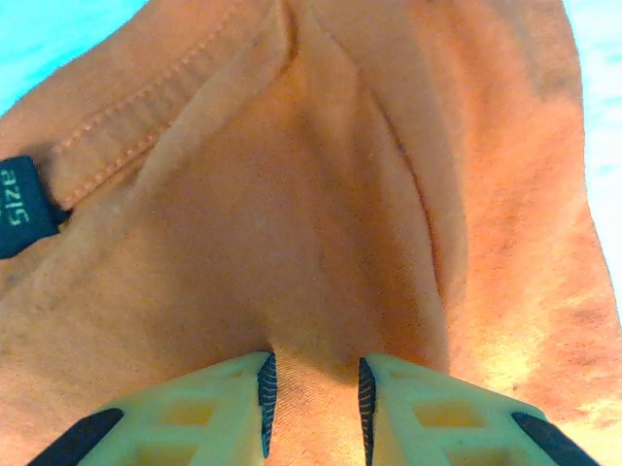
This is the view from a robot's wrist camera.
1. From the wrist camera view, how far is the dark size label seen at (19, 204) from the fingertips? [cm]
8.0
